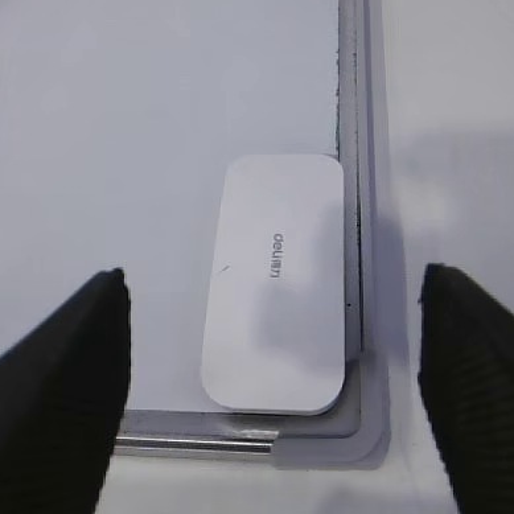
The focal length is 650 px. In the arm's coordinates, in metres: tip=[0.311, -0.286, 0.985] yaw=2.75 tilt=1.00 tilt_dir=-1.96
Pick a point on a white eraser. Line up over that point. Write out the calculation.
White eraser: at (275, 283)
Where the gripper would land: (268, 475)
Error right in the image ≈ 0.004 m
Error up in the image ≈ 0.074 m
Image right, in the arm's axes = (cos(yaw), sin(yaw)) = (cos(2.75), sin(2.75)) = (-0.924, 0.382)
Image up, in the arm's axes = (-sin(yaw), cos(yaw)) = (-0.382, -0.924)
Move = error right * image right + error up * image up = 0.004 * (-0.924, 0.382) + 0.074 * (-0.382, -0.924) = (-0.032, -0.067) m
New position = tip + move = (0.311, -0.286) + (-0.032, -0.067) = (0.279, -0.353) m
Distance to move = sqrt((-0.032)^2 + (-0.067)^2) = 0.074 m
Lined up before the move (within 0.02 m)? 0.074 >= 0.02, so no
